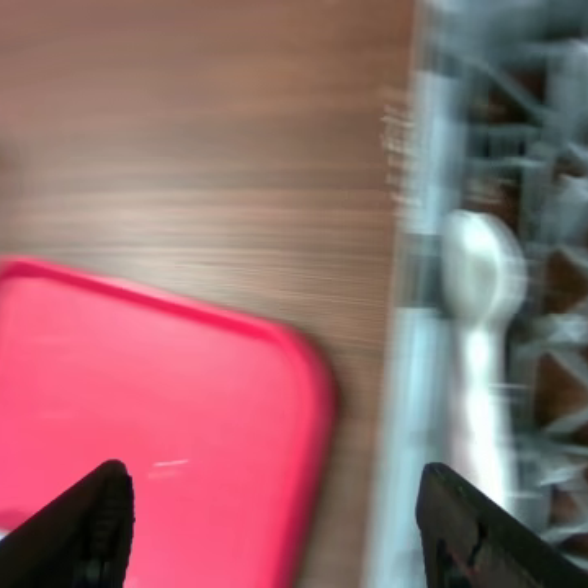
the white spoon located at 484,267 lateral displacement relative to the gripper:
right: 95 millimetres
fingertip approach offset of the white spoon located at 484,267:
153 millimetres
